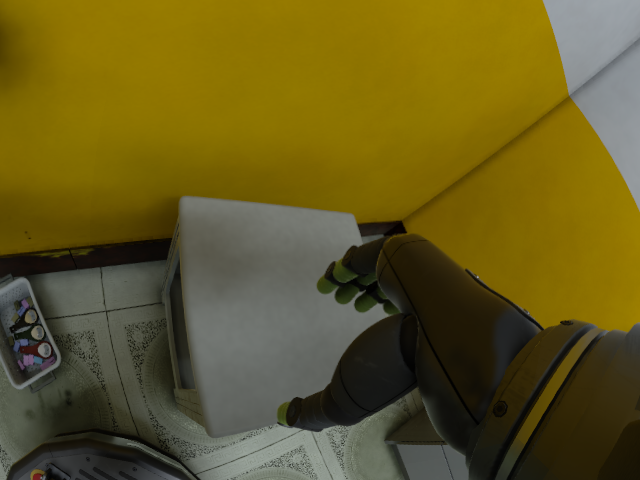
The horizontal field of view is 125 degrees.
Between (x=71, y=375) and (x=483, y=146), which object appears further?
(x=483, y=146)

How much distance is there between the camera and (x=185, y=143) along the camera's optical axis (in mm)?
450

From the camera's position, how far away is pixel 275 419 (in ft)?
1.152

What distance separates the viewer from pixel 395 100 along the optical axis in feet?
1.776

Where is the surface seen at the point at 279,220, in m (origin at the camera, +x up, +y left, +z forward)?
(0.035, 0.073, 0.521)

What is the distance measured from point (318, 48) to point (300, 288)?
0.381 meters

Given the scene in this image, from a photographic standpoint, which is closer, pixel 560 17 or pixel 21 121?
pixel 21 121

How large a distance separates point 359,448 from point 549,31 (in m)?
1.356

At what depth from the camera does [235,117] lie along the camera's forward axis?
0.445 metres

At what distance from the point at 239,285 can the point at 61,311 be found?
2.014 ft

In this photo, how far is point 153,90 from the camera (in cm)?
32.6

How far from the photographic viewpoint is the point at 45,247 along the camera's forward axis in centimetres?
49.2

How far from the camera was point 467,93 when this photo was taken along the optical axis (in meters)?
0.579

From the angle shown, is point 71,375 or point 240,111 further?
point 71,375

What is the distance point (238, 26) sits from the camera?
11.49 inches

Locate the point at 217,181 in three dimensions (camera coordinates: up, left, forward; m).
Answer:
(0.125, 0.219, 0.590)

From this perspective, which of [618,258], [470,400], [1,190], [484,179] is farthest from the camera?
[484,179]

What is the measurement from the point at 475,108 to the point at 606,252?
0.704 metres

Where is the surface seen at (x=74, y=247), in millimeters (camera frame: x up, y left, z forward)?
(-19, 615, 552)

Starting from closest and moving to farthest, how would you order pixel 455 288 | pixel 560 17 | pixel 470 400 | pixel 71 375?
pixel 470 400 < pixel 455 288 < pixel 560 17 < pixel 71 375

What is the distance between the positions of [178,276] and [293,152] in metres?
0.435

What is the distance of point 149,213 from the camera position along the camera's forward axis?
0.586 metres

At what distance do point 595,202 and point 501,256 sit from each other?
1.451 feet
